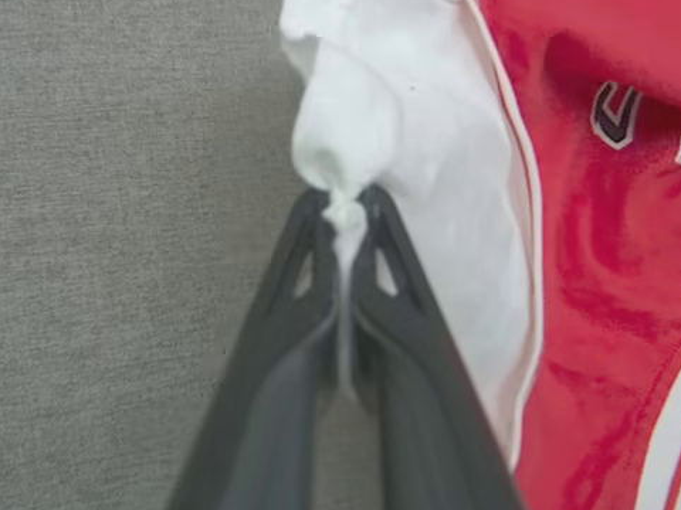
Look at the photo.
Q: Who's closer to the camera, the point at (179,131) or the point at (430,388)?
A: The point at (430,388) is closest.
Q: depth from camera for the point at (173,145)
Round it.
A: Roughly 21 centimetres from the viewpoint.
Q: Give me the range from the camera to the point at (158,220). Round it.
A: It's roughly 21 centimetres from the lens.
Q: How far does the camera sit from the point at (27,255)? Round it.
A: About 19 centimetres.
